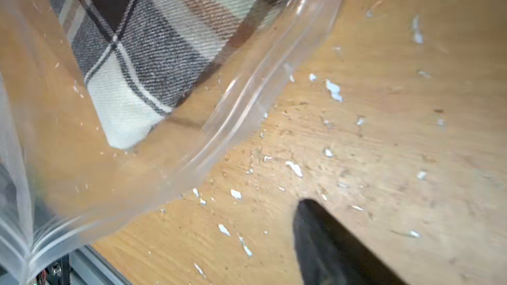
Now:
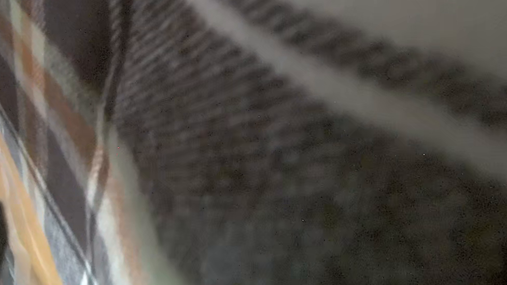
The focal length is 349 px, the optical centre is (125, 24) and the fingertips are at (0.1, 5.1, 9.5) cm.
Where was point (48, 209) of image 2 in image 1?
[88, 16]
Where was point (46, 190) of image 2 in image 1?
[91, 4]
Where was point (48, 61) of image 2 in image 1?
out of view
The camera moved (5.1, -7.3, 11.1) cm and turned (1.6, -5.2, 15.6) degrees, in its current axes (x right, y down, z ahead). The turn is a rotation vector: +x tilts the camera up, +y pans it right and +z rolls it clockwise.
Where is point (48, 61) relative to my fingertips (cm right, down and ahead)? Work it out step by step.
Match in image 1: out of view, so can't triangulate
Depth ≈ 14.4 cm
Right of the camera = (x - centre x) × depth / focal length = (48 - 125) × 14.4 / 349 = -3.2 cm
Down from the camera = (y - centre y) × depth / focal length = (61 - 24) × 14.4 / 349 = 1.5 cm
Offset = (right, down, depth) - fingertips = (-3.2, 1.5, 14.4) - (0.1, 5.1, 9.5) = (-3.3, -3.6, 4.9) cm
Between the fingers? no
